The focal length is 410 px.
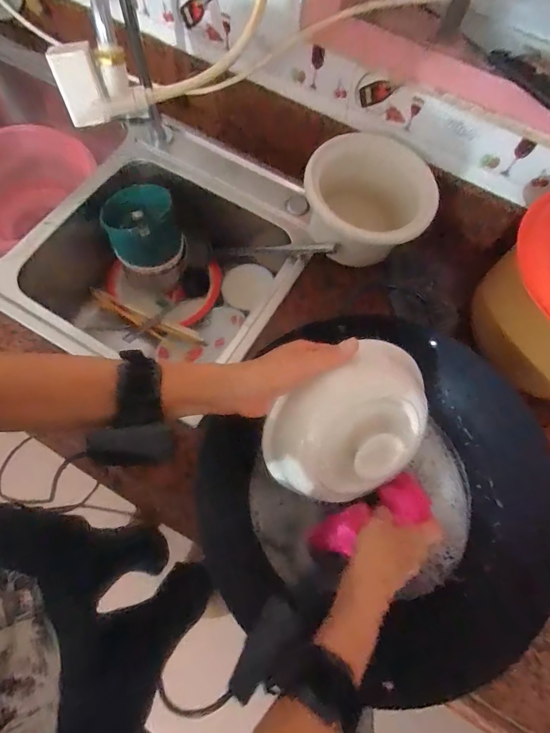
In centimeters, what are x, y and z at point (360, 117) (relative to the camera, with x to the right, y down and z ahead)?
(12.8, -37.2, 60.6)

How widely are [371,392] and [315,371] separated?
0.062m

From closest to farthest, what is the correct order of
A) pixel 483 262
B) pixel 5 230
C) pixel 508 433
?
pixel 508 433 < pixel 483 262 < pixel 5 230

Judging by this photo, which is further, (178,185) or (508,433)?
(178,185)

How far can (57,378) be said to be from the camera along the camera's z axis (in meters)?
0.333

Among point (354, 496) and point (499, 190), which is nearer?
point (354, 496)

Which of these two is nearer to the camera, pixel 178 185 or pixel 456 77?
pixel 456 77

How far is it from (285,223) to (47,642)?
58.4 centimetres

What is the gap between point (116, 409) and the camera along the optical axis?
13.72 inches

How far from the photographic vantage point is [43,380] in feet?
1.080

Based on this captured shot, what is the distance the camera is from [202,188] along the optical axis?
0.698 m

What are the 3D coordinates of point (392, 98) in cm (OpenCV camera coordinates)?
(16.2, -36.9, 55.8)

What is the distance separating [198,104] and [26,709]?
828mm

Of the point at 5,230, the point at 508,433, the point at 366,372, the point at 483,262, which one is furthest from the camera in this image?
the point at 5,230

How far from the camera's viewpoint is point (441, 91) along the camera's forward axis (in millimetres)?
531

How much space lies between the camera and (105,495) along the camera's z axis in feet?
2.157

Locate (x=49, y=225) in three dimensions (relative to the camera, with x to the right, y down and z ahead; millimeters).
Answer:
(-359, -224, 645)

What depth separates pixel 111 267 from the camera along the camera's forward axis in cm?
79.0

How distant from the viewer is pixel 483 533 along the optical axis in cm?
45.5

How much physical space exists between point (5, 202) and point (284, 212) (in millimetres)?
615

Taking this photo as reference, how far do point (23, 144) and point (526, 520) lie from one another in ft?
3.615

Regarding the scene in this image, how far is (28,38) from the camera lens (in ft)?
2.597

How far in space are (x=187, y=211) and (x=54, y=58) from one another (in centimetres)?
31.5
